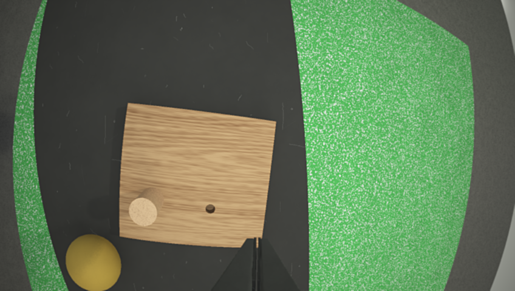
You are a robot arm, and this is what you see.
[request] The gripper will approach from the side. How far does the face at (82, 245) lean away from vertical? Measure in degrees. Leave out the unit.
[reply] 27
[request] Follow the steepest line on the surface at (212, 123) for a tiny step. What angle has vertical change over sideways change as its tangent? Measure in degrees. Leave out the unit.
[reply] 0
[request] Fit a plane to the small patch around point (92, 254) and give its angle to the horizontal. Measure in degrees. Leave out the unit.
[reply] 49
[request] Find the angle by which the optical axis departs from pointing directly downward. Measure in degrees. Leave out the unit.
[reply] 14
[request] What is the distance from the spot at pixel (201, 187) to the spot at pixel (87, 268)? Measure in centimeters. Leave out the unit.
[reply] 14.6
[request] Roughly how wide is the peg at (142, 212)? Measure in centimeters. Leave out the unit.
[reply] 2.5
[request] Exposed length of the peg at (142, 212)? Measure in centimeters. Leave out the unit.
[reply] 4.7
